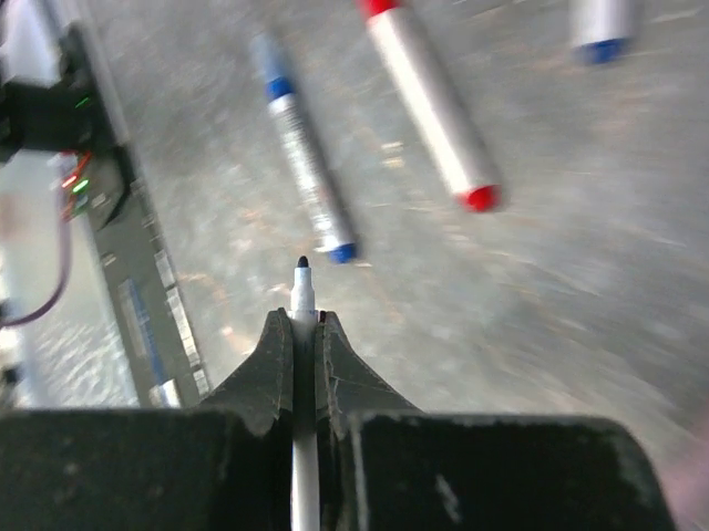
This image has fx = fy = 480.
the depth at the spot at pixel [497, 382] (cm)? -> 19.0 cm
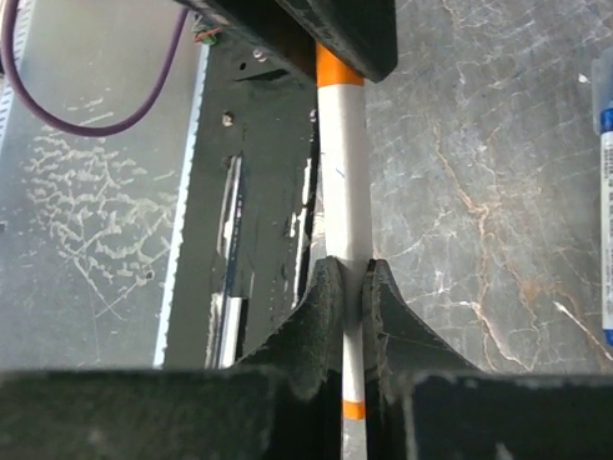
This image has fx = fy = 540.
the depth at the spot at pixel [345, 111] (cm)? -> 13.8 cm
